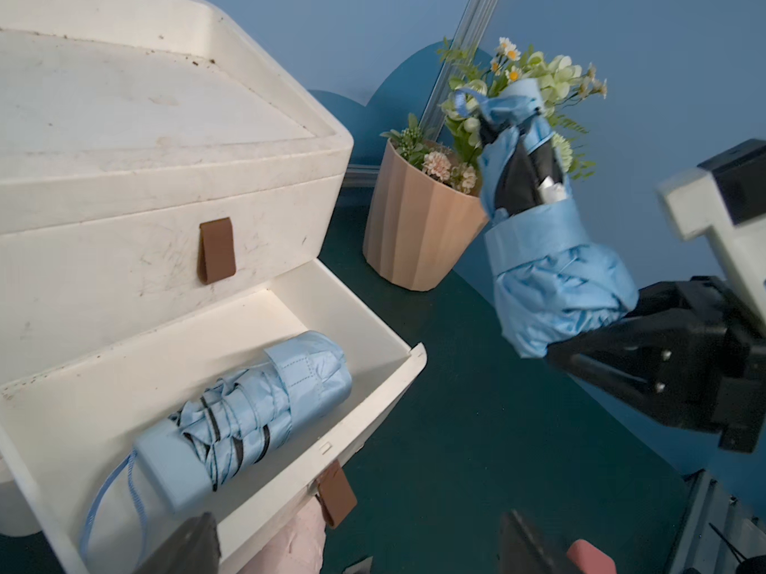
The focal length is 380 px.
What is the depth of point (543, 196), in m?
0.237
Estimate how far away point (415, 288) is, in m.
0.603
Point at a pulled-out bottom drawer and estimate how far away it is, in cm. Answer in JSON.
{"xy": [64, 422], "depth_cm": 23.8}
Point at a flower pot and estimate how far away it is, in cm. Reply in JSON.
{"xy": [426, 219], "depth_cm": 53.0}
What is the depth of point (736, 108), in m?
0.471
